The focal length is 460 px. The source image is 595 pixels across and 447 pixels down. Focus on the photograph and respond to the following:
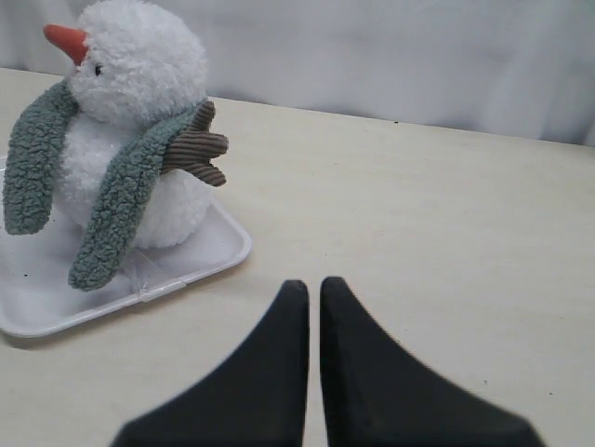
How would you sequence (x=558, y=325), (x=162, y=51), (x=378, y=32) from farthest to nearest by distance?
(x=378, y=32) > (x=558, y=325) > (x=162, y=51)

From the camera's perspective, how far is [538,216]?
54.2 cm

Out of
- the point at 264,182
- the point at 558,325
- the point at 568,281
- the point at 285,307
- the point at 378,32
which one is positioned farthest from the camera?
the point at 378,32

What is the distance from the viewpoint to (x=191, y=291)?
14.66 inches

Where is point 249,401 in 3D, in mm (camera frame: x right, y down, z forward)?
(-6, 26, 62)

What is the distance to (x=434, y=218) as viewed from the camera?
0.510 m

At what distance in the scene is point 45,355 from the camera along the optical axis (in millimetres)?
308

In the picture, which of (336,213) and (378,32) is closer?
(336,213)

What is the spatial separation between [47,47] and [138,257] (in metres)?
0.490

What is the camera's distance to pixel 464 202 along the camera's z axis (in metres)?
0.547

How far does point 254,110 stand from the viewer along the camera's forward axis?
699 mm

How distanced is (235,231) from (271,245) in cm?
3.7

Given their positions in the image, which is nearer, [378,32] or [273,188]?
[273,188]

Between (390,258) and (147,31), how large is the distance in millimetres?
286

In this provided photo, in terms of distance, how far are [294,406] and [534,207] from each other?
22.69 inches

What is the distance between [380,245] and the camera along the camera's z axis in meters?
0.456

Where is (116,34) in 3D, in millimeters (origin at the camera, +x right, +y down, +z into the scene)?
(-125, -118, 320)

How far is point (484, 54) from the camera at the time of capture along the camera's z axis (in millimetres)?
667

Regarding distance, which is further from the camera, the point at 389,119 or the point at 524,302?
the point at 389,119

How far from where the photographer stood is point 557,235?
0.513m

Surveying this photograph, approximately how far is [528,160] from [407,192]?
240 mm

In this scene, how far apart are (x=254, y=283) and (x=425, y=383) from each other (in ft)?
1.081

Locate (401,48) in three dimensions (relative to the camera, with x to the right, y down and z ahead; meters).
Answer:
(0.152, -0.228, 0.672)
